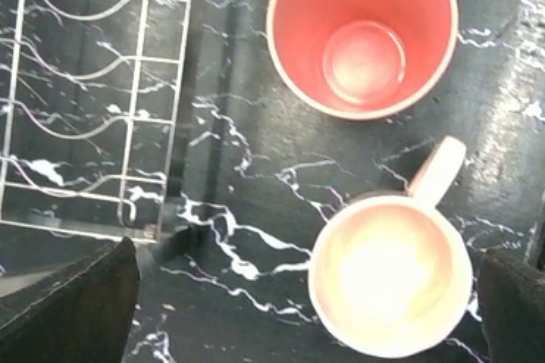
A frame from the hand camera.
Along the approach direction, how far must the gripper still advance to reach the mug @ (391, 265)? ~13.0 centimetres
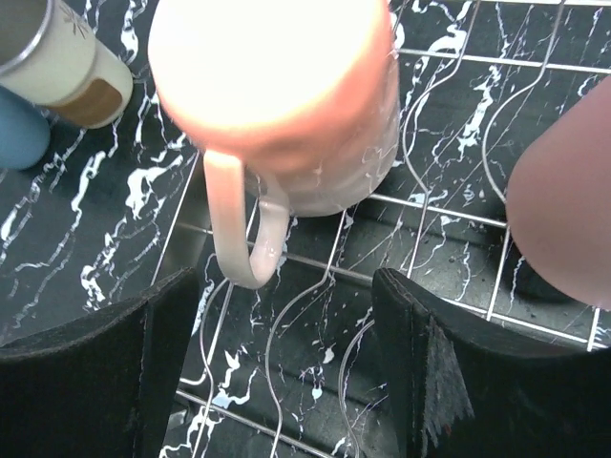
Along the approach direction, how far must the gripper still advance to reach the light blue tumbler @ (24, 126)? ~17.3 centimetres
